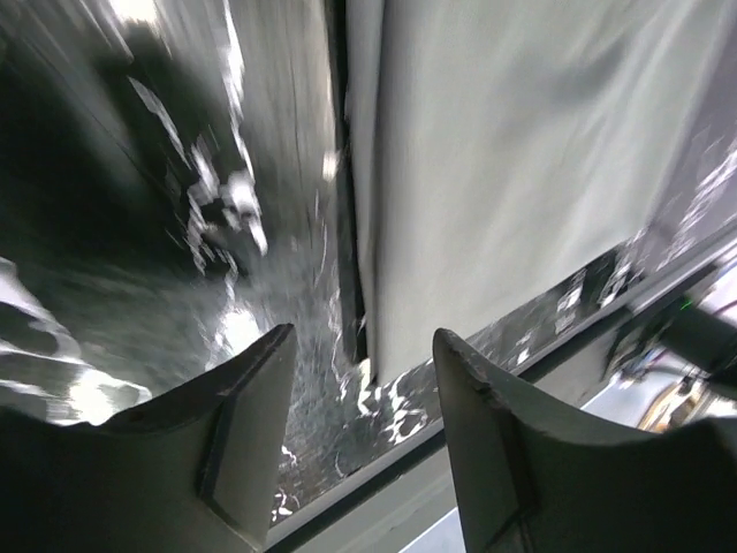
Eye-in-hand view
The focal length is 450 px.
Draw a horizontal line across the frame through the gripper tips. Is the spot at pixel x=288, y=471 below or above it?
Below

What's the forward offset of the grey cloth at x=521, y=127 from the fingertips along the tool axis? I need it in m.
Roughly 0.090 m

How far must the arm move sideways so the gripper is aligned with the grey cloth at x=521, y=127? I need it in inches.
Right 2.6 in

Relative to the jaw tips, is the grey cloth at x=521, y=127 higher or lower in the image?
Higher

